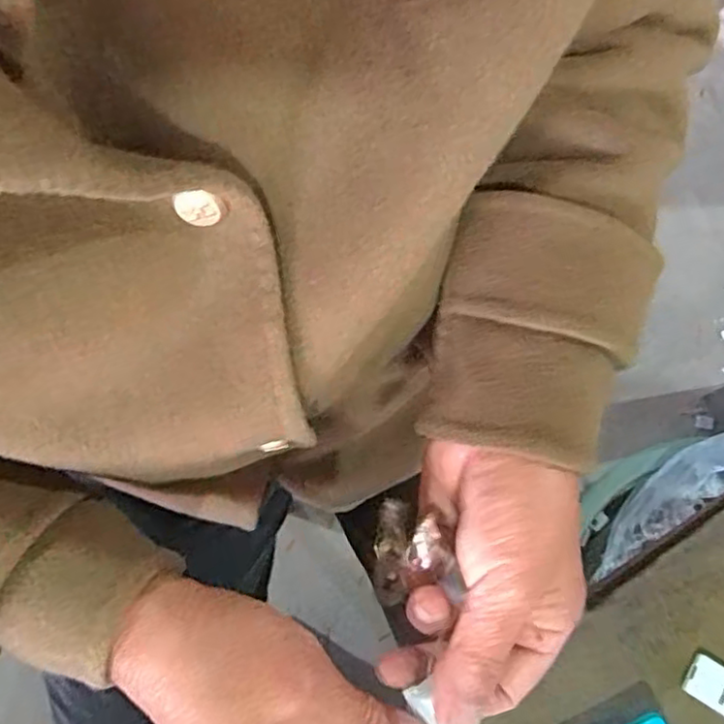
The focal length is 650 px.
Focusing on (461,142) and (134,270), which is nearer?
(461,142)

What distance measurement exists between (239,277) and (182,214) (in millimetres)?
28

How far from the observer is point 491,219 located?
0.260 metres

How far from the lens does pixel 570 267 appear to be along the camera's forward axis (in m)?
0.248

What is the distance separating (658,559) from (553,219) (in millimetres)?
179

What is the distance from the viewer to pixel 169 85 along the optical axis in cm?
18.1

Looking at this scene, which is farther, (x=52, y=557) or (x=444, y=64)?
(x=52, y=557)

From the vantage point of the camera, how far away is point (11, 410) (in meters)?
0.229

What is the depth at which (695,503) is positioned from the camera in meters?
0.828

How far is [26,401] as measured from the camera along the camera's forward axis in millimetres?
228

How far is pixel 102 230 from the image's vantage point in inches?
7.67

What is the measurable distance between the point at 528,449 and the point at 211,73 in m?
0.160

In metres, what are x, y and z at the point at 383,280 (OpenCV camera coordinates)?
(0.007, -0.027, 0.211)

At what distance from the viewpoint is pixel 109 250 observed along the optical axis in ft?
0.646

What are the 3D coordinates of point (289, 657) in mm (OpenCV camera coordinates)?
(-25, 103, 232)

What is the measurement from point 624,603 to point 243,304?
23.3 cm

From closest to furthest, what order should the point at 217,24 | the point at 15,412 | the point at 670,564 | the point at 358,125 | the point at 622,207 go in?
1. the point at 217,24
2. the point at 358,125
3. the point at 15,412
4. the point at 622,207
5. the point at 670,564

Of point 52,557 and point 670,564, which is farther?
point 670,564

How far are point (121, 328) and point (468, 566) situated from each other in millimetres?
146

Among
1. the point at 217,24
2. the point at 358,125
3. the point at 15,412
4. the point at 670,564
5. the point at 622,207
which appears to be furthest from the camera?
the point at 670,564

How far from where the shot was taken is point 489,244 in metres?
0.260

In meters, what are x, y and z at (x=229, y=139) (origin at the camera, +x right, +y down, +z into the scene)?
(-0.039, -0.066, 0.195)

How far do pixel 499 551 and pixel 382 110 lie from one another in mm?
152
